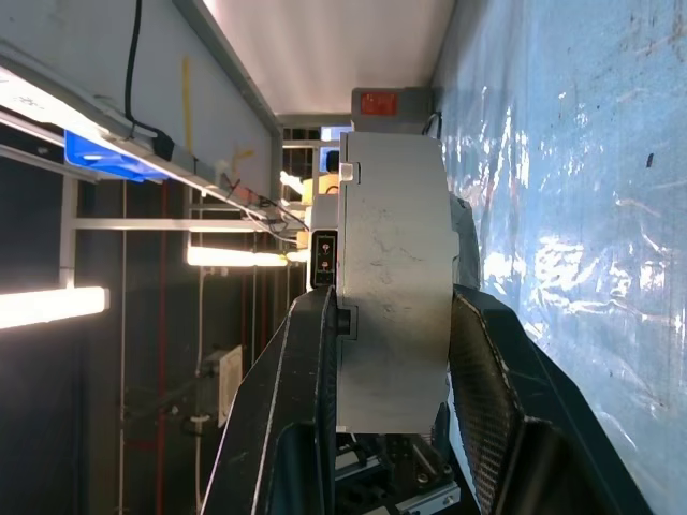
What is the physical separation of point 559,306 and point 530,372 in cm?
21.5

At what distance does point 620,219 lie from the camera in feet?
0.66

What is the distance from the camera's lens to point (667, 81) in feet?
0.56

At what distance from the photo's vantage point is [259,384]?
0.07m

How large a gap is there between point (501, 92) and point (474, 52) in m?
0.17

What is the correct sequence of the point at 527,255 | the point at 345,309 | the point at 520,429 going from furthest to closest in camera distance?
the point at 527,255
the point at 345,309
the point at 520,429

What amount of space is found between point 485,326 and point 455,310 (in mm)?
15

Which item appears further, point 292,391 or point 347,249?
point 347,249

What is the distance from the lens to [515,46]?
14.04 inches

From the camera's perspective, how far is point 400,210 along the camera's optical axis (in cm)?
9.5

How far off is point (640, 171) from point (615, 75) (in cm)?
5.6

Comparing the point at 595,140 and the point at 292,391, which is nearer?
the point at 292,391

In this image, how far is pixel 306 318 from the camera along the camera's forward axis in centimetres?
7.9

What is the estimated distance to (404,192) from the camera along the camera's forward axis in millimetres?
98

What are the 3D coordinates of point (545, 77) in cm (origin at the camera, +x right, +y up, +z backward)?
(14.3, 12.5, -29.0)

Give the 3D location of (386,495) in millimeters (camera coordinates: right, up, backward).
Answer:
(21, -103, -183)

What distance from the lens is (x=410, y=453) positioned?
0.637ft

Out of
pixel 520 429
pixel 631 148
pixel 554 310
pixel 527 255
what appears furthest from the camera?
pixel 527 255

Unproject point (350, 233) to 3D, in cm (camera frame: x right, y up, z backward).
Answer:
(0.3, 0.6, -9.3)

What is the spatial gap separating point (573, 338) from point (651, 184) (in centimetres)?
9.6

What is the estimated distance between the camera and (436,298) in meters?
0.09

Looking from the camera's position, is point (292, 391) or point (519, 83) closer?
point (292, 391)

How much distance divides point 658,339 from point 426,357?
13.5cm
